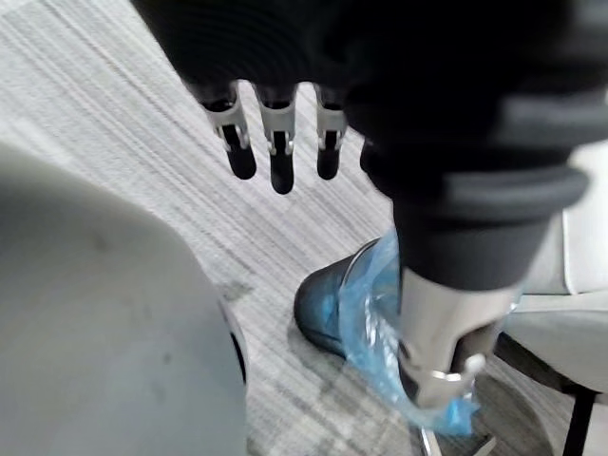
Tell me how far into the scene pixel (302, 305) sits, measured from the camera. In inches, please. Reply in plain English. The camera is 21.0 inches from pixel (302, 305).
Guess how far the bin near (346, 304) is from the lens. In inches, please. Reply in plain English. Looks like 14.4 inches.
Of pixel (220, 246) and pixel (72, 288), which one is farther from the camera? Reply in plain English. Pixel (220, 246) is deeper.
